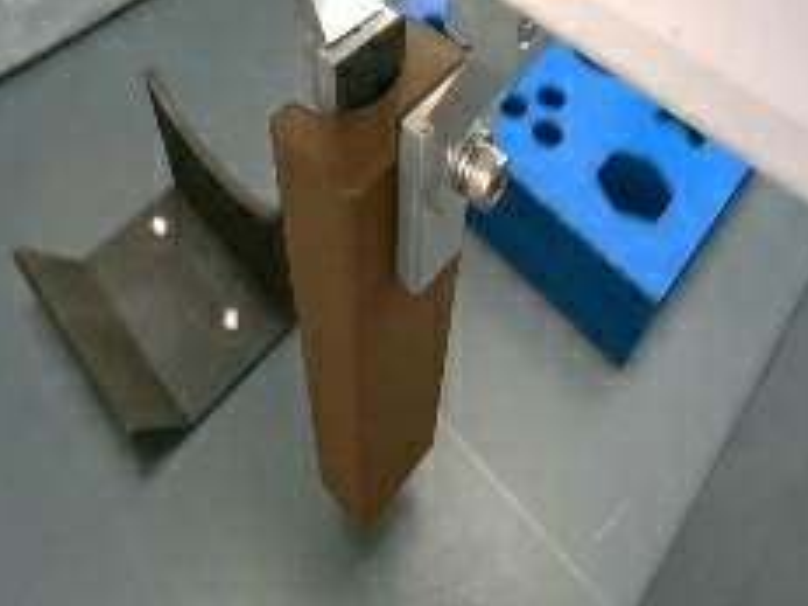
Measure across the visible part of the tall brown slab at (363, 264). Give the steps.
True span ≈ 13.6 cm
Edges: (355, 519), (368, 106)
Span in the image = √((368 − 355)² + (519 − 106)²) = 413 px
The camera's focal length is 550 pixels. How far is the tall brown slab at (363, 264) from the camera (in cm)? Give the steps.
Distance = focal length × true span / span in the image = 550 × 13.6 / 413 = 18.1 cm
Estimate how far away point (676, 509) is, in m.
0.28
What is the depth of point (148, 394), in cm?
28.7
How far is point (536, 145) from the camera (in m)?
0.32
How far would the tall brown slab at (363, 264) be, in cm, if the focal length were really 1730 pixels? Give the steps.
Distance = focal length × true span / span in the image = 1730 × 13.6 / 413 = 57.0 cm
